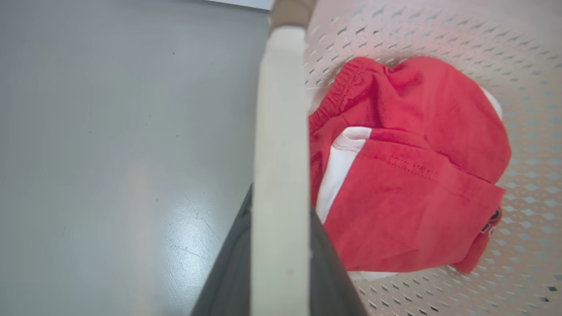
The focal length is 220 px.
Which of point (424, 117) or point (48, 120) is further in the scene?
point (48, 120)

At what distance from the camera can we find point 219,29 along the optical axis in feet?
1.21

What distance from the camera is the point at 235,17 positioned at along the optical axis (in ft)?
1.23

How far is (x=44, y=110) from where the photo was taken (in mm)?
305

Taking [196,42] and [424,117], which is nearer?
[424,117]

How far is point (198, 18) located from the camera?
36.1 cm

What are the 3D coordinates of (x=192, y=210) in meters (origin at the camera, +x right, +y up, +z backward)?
(-0.139, -0.094, -0.340)

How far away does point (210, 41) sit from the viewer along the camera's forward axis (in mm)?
362

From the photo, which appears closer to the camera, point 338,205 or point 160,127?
point 338,205

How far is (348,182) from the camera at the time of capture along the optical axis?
0.15 meters

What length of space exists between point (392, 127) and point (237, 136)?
22.5 cm

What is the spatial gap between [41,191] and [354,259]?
43.1cm

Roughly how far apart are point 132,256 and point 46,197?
15.4 centimetres

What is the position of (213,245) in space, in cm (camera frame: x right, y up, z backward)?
(-10.4, -15.1, -34.0)

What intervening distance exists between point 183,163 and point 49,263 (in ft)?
0.79

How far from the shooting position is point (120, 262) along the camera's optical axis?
31.4cm

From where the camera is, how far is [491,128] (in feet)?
0.55

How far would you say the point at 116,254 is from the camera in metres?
0.31

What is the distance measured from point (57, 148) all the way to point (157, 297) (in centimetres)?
27.4

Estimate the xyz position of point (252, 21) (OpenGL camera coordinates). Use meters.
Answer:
(-0.047, 0.239, -0.383)
